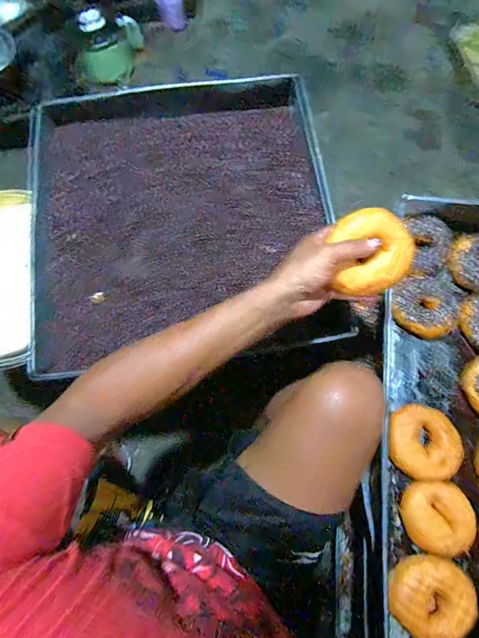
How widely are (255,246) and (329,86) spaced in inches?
41.63

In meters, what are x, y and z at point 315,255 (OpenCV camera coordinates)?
(0.079, -0.066, 0.341)

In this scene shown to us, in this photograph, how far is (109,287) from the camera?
1.700 ft

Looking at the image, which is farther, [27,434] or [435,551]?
[435,551]

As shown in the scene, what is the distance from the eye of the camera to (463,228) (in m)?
0.546

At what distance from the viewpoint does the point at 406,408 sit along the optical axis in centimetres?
50.6

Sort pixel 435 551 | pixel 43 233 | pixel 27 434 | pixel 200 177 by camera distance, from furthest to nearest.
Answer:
pixel 200 177 > pixel 43 233 > pixel 435 551 > pixel 27 434

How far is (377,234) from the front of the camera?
0.353 meters

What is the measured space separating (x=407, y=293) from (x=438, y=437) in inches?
8.68

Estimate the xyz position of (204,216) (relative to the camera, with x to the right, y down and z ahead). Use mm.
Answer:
(-59, -172, 548)

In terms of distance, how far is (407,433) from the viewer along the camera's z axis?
48.8 centimetres

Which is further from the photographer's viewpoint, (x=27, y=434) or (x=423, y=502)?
(x=423, y=502)

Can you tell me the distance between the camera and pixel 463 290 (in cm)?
53.2

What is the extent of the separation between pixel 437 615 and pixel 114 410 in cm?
48.4

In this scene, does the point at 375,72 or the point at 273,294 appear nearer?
the point at 273,294

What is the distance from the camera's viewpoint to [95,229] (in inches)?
20.91

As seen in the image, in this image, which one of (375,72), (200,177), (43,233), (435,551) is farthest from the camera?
(375,72)

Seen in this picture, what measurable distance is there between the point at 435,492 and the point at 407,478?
1.42 inches

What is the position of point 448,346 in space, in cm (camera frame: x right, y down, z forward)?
(33.6, 4.5, 52.8)

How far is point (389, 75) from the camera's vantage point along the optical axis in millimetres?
1169

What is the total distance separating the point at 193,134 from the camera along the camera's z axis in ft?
1.939

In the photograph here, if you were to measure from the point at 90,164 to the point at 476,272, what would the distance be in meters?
0.663

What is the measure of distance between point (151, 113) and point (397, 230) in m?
0.482
